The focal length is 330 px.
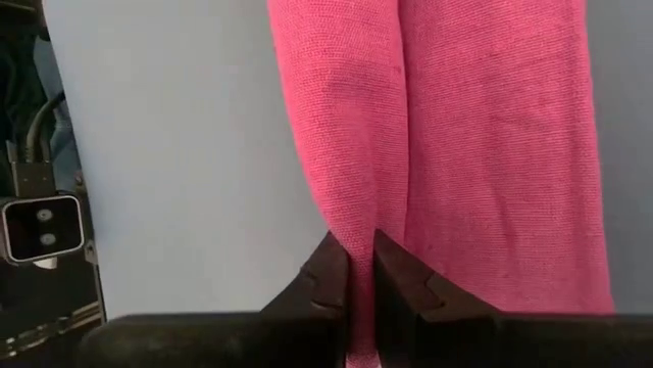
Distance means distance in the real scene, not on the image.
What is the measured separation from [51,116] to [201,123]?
0.580 ft

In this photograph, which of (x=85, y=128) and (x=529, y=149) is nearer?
(x=529, y=149)

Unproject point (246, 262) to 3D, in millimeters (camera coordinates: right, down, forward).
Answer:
(-43, 40, 176)

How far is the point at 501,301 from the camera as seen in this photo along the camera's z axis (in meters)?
0.109

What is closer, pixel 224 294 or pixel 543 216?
pixel 543 216

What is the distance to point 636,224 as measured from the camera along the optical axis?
3.54 inches

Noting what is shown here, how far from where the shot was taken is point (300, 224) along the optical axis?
152 millimetres

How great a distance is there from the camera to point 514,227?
104 millimetres

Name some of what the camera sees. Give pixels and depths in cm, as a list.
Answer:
- towel (359, 240): 9.2 cm

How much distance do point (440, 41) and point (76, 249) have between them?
0.295 metres

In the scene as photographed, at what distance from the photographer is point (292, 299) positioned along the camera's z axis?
6.3cm

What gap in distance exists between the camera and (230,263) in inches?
7.21

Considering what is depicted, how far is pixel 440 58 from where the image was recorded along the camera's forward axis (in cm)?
10.7

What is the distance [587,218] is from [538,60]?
47 mm

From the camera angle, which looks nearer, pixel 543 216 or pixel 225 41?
pixel 543 216

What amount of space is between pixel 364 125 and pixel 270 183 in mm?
73

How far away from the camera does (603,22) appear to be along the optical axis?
0.286 ft

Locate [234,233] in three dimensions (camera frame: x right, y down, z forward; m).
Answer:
(-0.050, 0.026, 0.177)
